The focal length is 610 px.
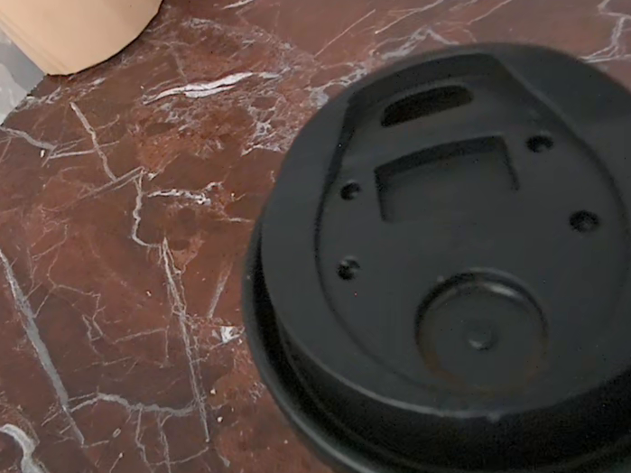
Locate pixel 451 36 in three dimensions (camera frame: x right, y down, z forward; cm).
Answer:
(8.8, -12.9, 44.1)

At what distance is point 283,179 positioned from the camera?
0.129m

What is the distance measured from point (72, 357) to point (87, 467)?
7.0 cm

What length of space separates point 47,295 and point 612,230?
0.377 m

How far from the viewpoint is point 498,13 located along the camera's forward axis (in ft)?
1.452

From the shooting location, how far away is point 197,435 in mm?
311

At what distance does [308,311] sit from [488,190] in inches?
1.55

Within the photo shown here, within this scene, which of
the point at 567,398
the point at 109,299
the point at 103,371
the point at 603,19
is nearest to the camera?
the point at 567,398

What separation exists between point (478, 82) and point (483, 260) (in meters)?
0.037

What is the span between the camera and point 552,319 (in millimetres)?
102

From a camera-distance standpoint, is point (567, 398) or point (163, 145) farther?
point (163, 145)

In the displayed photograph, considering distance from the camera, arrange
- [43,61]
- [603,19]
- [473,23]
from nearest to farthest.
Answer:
[603,19]
[473,23]
[43,61]

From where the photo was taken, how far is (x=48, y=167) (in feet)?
1.620

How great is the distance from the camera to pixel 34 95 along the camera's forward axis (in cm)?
57.7

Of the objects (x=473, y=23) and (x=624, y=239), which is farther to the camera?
(x=473, y=23)

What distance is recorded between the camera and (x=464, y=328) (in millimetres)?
107

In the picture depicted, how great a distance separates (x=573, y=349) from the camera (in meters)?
0.099

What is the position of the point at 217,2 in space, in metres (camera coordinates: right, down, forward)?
(-0.098, -0.210, 0.569)

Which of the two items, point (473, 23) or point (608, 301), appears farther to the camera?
point (473, 23)

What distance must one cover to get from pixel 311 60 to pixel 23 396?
0.304 metres

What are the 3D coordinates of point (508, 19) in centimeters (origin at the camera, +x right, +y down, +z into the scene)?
(12.2, -13.5, 43.4)

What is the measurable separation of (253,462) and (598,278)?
22.7 cm

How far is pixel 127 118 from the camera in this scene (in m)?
0.499
